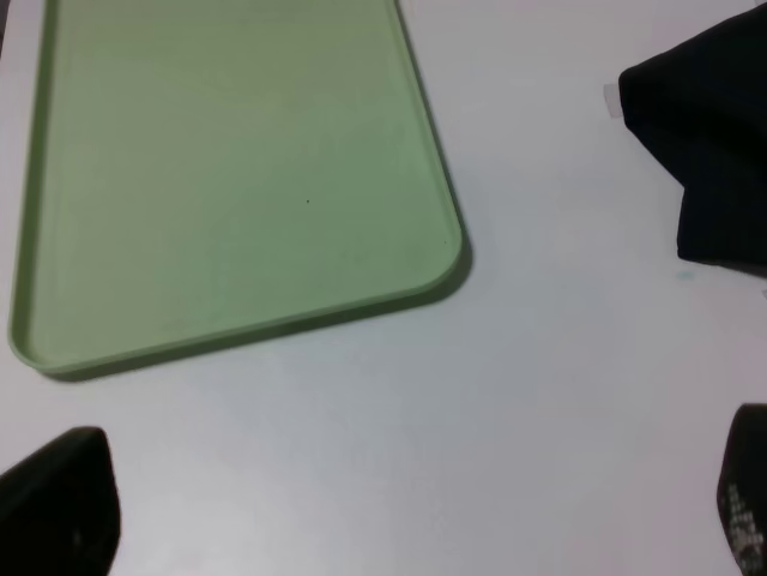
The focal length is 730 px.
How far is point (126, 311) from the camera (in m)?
0.418
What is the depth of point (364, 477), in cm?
35.8
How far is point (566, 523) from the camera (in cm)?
33.6
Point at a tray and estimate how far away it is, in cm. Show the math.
Position in the image: (235, 177)
Edges: (26, 187), (448, 187)
Size in the image = 448 - 26 = 422 px
Physical size ≈ 26.5 cm
Depth = focal length * physical size / size in the image = 730 * 26.5 / 422 = 45.8 cm
